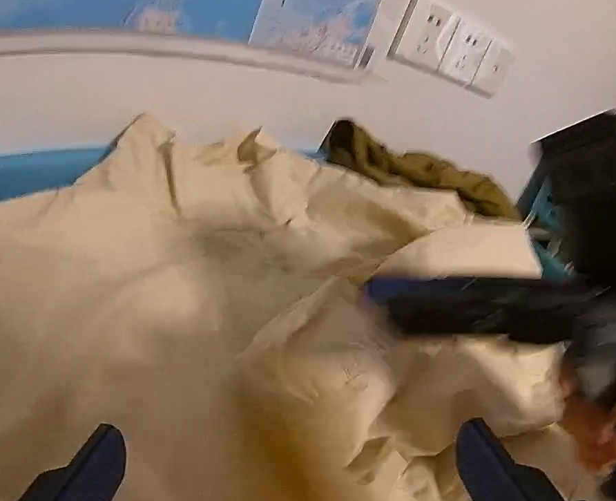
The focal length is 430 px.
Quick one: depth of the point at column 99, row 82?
approximately 313 millimeters

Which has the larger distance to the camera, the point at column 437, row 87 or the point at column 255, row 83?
the point at column 437, row 87

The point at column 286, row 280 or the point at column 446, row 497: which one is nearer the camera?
the point at column 446, row 497

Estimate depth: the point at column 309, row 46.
approximately 402 millimeters

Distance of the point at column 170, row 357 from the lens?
approximately 232 millimeters

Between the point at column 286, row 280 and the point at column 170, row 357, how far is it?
approximately 123 millimeters

